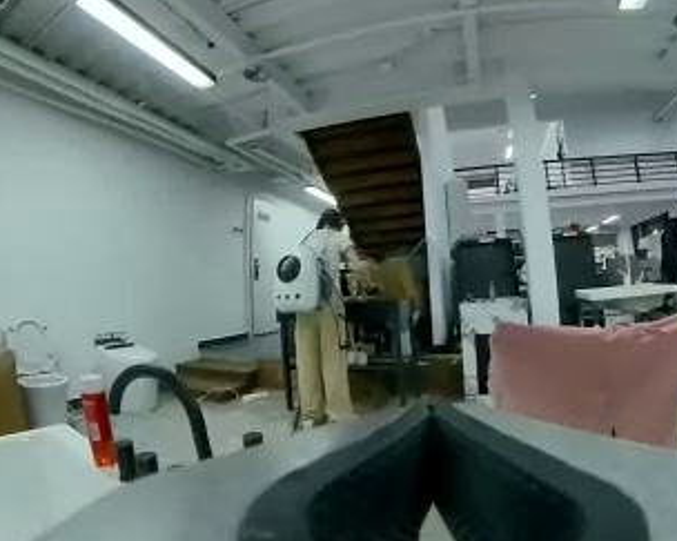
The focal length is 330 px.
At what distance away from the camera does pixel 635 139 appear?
173.96 inches

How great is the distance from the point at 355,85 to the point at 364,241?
2361 mm

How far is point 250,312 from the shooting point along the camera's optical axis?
16.115ft

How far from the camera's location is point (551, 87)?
2377 millimetres

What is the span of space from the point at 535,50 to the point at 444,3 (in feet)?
3.28

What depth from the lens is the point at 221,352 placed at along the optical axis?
4.17 meters

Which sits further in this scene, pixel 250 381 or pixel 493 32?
pixel 250 381

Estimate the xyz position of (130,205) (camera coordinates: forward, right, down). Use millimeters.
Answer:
(3266, -2122, -601)

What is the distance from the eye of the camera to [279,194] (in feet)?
18.23

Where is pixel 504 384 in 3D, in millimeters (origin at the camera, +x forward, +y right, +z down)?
(830, 440, 324)

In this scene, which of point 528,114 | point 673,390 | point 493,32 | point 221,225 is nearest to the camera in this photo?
point 673,390

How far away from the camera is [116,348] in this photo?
2962 millimetres

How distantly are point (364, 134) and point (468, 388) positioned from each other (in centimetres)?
286.8

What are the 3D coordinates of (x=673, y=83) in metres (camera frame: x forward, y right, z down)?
(1.824, 3.007, -1.729)

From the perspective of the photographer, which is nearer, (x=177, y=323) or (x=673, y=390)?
(x=673, y=390)

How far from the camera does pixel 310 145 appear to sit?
3891mm

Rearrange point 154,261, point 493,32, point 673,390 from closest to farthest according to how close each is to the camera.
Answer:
1. point 673,390
2. point 493,32
3. point 154,261

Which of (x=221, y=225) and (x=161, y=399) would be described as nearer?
(x=161, y=399)

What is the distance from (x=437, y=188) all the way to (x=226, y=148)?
2524mm

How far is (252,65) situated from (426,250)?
7.317 feet

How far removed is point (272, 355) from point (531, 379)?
3602mm

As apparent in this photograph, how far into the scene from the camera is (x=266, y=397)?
121.59 inches

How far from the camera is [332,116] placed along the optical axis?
3208 mm
